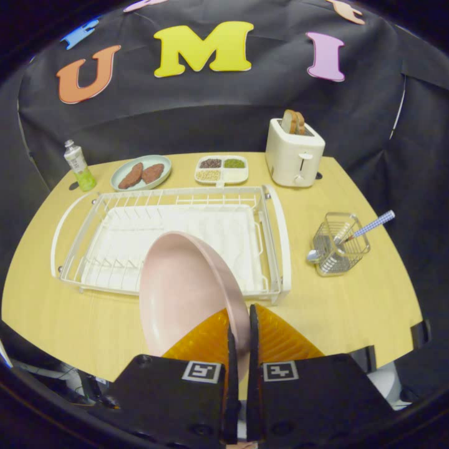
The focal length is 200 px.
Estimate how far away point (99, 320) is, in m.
0.263
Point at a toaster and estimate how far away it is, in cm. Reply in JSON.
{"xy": [294, 153], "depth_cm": 46.0}
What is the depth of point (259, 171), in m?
0.617
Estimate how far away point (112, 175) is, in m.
0.545
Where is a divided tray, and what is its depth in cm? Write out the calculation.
Position in the image: (221, 169)
Endpoints: (194, 172), (249, 169)
Size in pixels = sqrt((249 - 194)^2 + (172 - 169)^2) = 55 px
Actual size ≈ 17.2 cm
Depth = focal length * actual size / size in pixels = 200 * 17.2 / 55 = 62.5 cm
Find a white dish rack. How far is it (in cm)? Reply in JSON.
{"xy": [125, 237], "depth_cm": 40.2}
